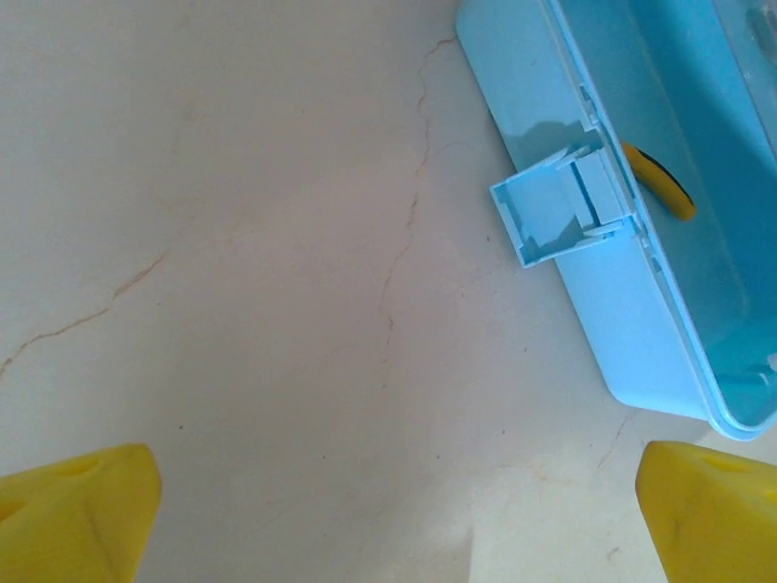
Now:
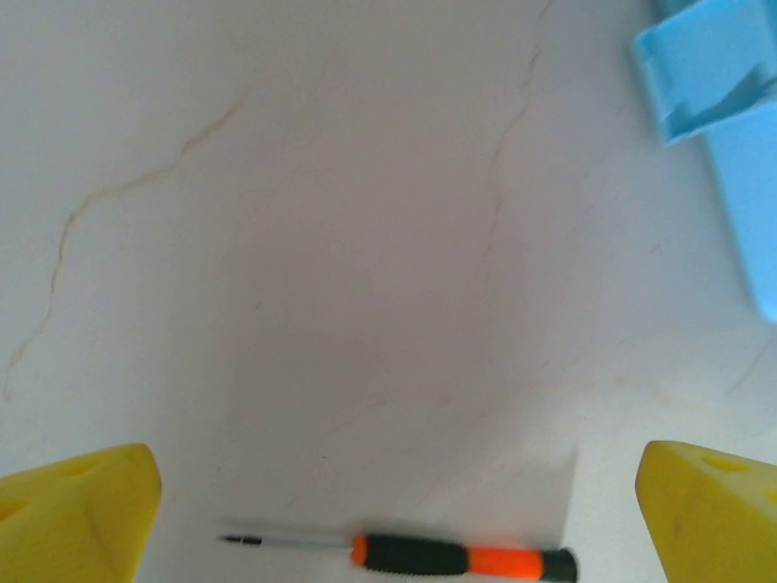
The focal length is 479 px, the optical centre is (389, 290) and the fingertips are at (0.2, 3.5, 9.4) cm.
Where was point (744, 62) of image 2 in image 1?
[568, 212]
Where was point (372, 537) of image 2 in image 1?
out of view
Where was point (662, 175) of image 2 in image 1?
[525, 291]
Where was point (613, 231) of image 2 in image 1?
[489, 338]
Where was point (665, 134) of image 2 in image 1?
[522, 260]
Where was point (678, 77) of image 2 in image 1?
[524, 219]
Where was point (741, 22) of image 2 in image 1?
[560, 186]
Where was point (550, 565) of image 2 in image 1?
out of view
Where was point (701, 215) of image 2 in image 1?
[560, 321]
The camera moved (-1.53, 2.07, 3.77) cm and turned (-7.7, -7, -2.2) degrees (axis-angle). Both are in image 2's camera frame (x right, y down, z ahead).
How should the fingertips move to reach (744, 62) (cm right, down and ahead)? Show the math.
In image 1: (568, 212)
Lens distortion: small
Corrected for the turn = (568, 212) rotated by (7.7, 7, 2.2) degrees = (650, 146)
Disparity in x = 650 − 744 = -94 px
Pixels from centre = 650 − 389 = 261 px
Depth = (focal length × move right − pixels from centre × move ahead) ÷ disparity = (479 × (-1.53) − 261 × 3.77) ÷ (-94) = (-732.87 − 983.97) ÷ (-94) = -1716.84 ÷ (-94) = 18.3 cm
Right of the camera ≈ 13.8 cm
Down from the camera ≈ -8.8 cm
Offset = (right, down, depth) − fingertips = (13.8, -8.8, 18.3) − (0.2, 3.5, 9.4) = (13.6, -12.3, 8.9) cm
Is that point where the fingertips would close? no
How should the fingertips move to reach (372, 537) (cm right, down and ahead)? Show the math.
In image 1: out of view, so can't triangulate
Estimated depth ≈ 18.3 cm
Right of the camera = (x − centre x) × depth ÷ focal length = (372 − 389) × 18.3 ÷ 479 = -0.6 cm
Down from the camera = (y − centre y) × depth ÷ focal length = (537 − 290) × 18.3 ÷ 479 = 9.4 cm
Offset = (right, down, depth) − fingertips = (-0.6, 9.4, 18.3) − (0.2, 3.5, 9.4) = (-0.8, 5.9, 8.9) cm
Is that point where the fingertips would close? no
